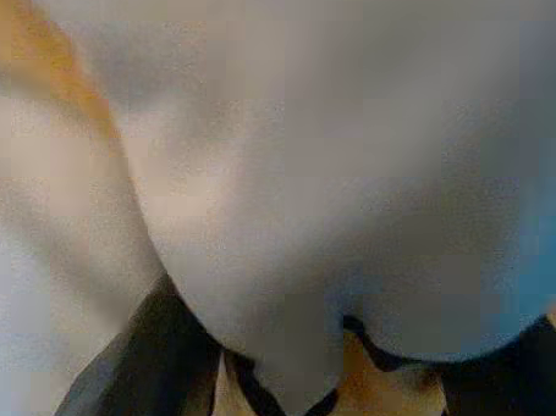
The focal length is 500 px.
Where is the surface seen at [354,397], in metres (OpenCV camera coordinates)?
(0.013, 0.032, 0.082)

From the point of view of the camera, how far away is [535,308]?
6.2 centimetres

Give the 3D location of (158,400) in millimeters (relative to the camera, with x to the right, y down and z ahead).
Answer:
(-15, 24, 61)

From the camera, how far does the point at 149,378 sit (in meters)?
0.062

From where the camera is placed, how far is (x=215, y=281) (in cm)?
6.2

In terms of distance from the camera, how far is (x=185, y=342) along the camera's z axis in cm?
6.4

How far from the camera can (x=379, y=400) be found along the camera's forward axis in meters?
0.083

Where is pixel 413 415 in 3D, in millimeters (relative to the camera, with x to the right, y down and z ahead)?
(25, 38, 87)

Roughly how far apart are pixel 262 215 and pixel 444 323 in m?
0.027

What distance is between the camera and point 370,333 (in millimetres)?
66

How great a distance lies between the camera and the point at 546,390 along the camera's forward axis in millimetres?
60

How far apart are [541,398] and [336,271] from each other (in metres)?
0.031

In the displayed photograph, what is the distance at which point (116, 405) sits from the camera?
60mm

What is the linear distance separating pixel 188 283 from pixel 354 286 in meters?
0.022

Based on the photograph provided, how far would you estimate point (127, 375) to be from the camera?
2.45 inches

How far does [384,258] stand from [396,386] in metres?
0.034
